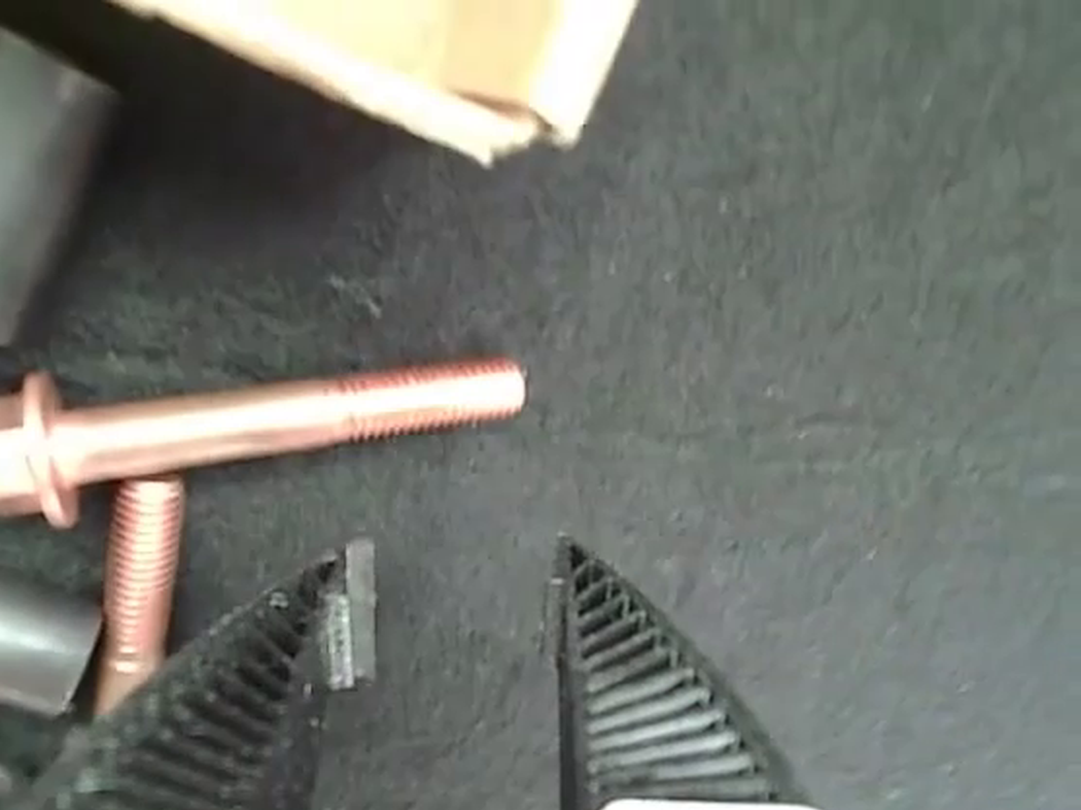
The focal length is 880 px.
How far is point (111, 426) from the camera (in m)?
0.130
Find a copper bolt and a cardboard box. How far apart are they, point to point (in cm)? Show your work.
Copper bolt: at (144, 533), depth ≈ 13.8 cm
Cardboard box: at (547, 67), depth ≈ 9.9 cm
Difference in the image plane ≈ 8.1 cm
Depth difference = 13.8 − 9.9 = 3.9 cm
Distance = √(difference in the image plane² + depth difference²) = √(8.1² + 3.9²) = 9.0 cm
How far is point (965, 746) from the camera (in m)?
0.208
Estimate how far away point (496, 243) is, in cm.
14.5
